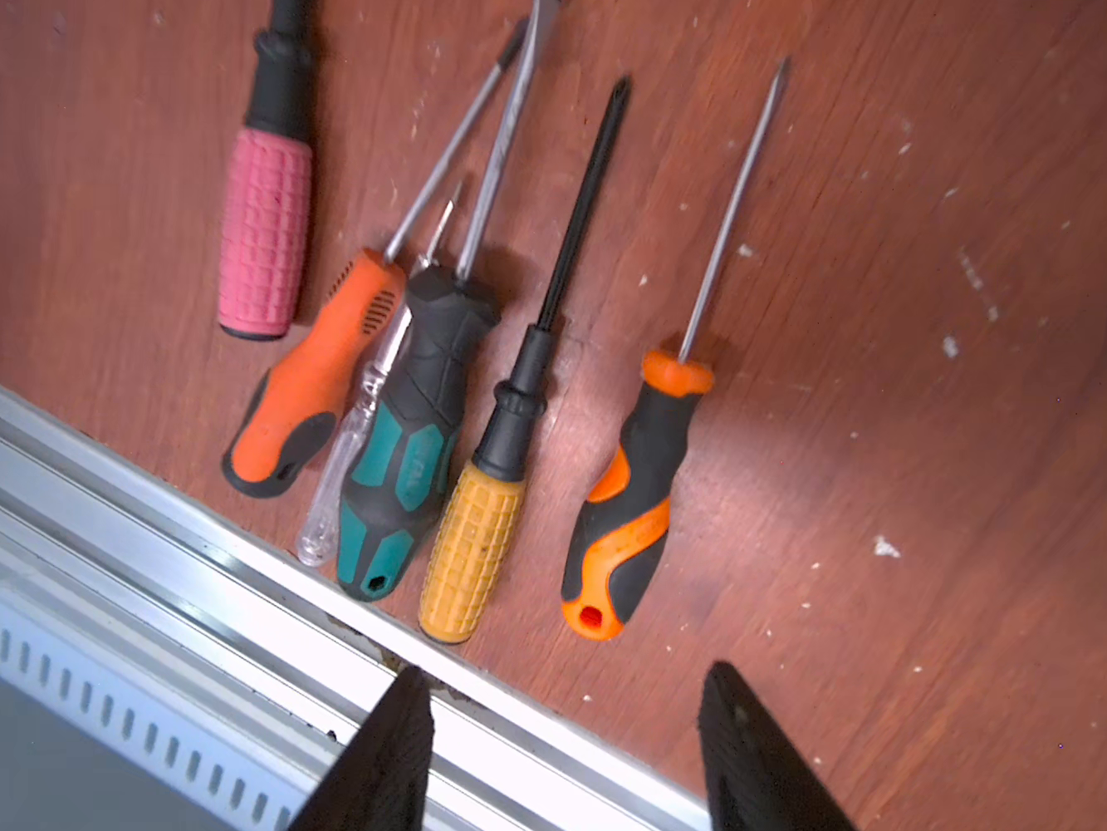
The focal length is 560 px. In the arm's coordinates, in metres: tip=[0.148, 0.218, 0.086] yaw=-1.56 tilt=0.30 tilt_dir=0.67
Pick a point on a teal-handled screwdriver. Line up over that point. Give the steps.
Teal-handled screwdriver: pixel (395, 488)
Spot straight below the gripper: (620, 534)
Offset right in the picture ≈ -0.065 m
Offset up in the picture ≈ 0.008 m
Picture right, in the arm's axes = (cos(yaw), sin(yaw)) = (cos(-1.56), sin(-1.56)) = (0.011, -1.000)
Picture up, in the arm's axes = (-sin(yaw), cos(yaw)) = (1.000, 0.011)
Move = offset right * picture right + offset up * picture up = -0.065 * (0.011, -1.000) + 0.008 * (1.000, 0.011) = (0.007, 0.065) m
New position = tip + move = (0.148, 0.218) + (0.007, 0.065) = (0.155, 0.283) m
Distance to move = sqrt(0.007^2 + 0.065^2) = 0.065 m
Lined up before moving (within 0.02 m)? 0.065 >= 0.02, so no
